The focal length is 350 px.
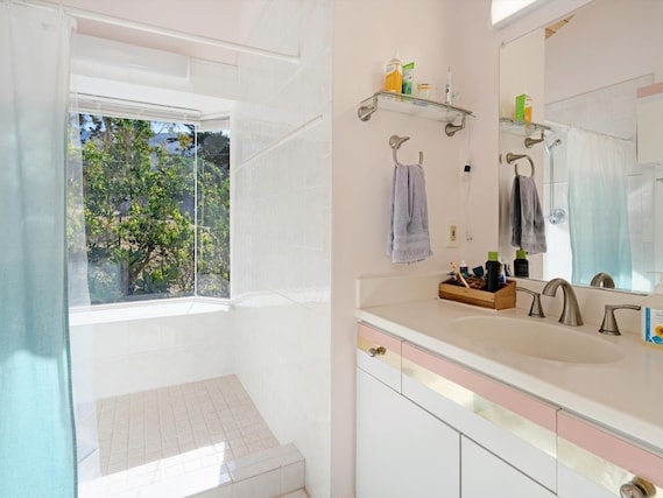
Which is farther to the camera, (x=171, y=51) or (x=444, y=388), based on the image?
(x=171, y=51)

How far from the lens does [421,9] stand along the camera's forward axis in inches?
61.8

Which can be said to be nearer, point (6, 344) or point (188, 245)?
point (6, 344)

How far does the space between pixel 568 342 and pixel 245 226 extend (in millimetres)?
2124

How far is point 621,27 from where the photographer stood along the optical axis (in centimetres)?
117

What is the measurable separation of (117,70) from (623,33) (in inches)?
105

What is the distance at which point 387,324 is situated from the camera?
1.24m

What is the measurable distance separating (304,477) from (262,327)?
0.87 m

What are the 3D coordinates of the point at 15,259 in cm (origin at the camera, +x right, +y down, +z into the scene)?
(-106, 4, 113)

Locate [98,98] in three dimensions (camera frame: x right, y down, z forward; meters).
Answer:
(-1.79, -1.15, 2.60)

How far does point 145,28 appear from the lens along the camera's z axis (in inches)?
51.8

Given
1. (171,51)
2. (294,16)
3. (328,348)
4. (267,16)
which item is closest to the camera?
(328,348)

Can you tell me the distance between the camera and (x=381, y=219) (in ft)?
4.87

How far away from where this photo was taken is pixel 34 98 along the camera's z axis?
3.77 feet

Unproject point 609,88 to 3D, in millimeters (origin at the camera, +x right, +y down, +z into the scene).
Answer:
(917, -531, 1202)

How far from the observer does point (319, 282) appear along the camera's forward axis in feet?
4.85

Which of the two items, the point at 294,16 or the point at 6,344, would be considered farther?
the point at 294,16

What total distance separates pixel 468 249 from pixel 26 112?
1.81 m

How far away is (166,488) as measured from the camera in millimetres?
1463

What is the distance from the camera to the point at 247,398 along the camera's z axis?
8.19ft

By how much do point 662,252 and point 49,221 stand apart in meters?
1.96

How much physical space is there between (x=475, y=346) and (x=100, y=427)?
7.55 ft

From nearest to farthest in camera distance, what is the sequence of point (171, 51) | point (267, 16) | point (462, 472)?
1. point (462, 472)
2. point (267, 16)
3. point (171, 51)
